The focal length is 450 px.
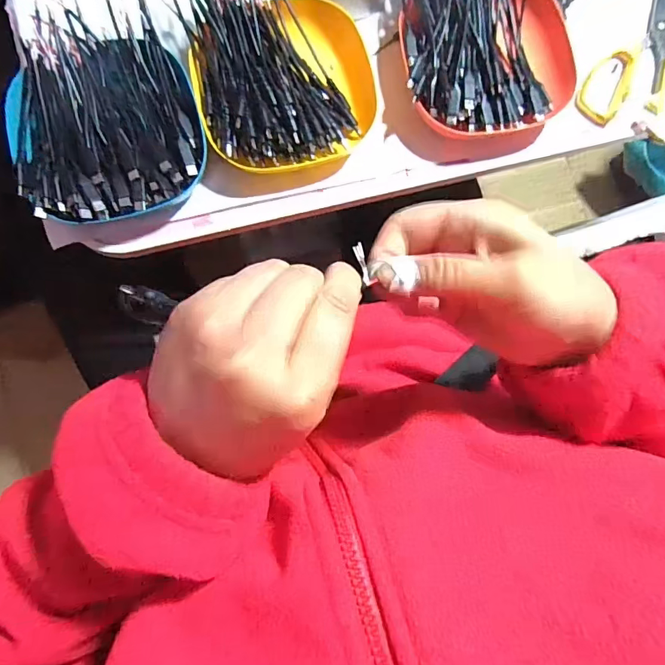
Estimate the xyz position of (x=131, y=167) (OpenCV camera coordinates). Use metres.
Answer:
(-0.149, -0.122, 0.336)

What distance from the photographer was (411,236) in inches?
8.98

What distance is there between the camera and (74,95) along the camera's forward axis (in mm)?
342

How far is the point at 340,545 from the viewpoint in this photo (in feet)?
0.642

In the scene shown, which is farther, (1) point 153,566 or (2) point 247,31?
(2) point 247,31

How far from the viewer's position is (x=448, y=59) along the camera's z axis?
0.352 meters

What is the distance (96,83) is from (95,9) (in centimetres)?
5.3

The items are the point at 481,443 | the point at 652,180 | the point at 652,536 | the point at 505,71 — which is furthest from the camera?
the point at 652,180

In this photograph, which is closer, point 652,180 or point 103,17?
point 103,17

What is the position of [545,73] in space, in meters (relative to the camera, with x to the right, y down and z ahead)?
(0.178, -0.215, 0.373)

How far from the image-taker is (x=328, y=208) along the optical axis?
0.379 m

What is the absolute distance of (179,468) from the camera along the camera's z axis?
0.598 ft

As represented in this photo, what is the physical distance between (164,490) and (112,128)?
0.293m

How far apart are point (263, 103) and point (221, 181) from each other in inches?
2.72

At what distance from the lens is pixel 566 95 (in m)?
0.367

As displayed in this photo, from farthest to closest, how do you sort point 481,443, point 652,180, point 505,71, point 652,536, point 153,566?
point 652,180 > point 505,71 > point 481,443 > point 652,536 > point 153,566

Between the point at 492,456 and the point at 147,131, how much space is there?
33.6cm

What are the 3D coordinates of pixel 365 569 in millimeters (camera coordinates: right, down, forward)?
(14, 100, 190)

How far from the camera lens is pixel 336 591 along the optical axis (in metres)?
0.187

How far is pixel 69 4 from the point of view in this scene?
0.337 m

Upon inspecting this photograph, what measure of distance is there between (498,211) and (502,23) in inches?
10.02

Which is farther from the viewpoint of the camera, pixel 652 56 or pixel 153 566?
pixel 652 56

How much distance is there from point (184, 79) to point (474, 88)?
0.739ft
